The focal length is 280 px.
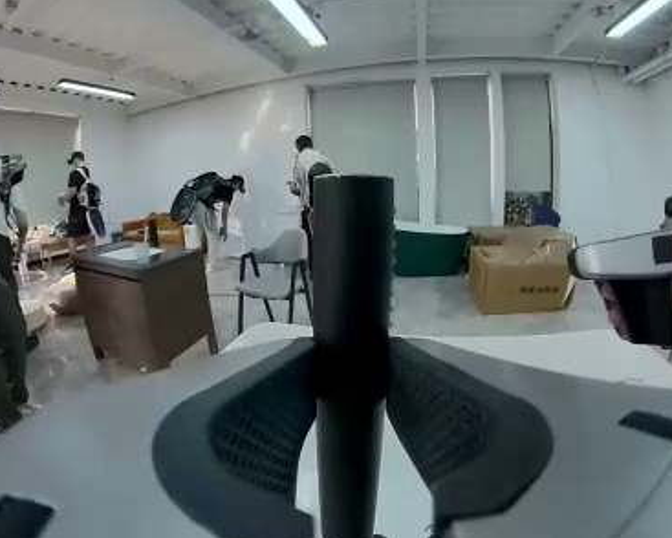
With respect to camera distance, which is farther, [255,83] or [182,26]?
[255,83]

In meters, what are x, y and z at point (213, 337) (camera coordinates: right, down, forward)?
(-0.798, 0.473, 1.789)

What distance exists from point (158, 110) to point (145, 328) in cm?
480.2

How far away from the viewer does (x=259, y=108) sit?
11.926 ft

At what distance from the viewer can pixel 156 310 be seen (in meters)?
1.34

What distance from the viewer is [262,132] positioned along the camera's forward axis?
146.74 inches

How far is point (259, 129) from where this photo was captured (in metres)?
3.73

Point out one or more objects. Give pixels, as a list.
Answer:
- stick (354, 333)

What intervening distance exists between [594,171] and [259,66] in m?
4.96

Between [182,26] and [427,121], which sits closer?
[182,26]

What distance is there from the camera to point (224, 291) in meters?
2.99

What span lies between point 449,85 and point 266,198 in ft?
10.21

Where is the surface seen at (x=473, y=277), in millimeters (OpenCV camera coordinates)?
(1318, 119, 2549)

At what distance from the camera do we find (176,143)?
4167mm

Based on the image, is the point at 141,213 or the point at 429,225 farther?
the point at 141,213

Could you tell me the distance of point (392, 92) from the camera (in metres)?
3.22

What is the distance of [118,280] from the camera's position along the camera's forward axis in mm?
1288

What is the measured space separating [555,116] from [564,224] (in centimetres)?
143.9
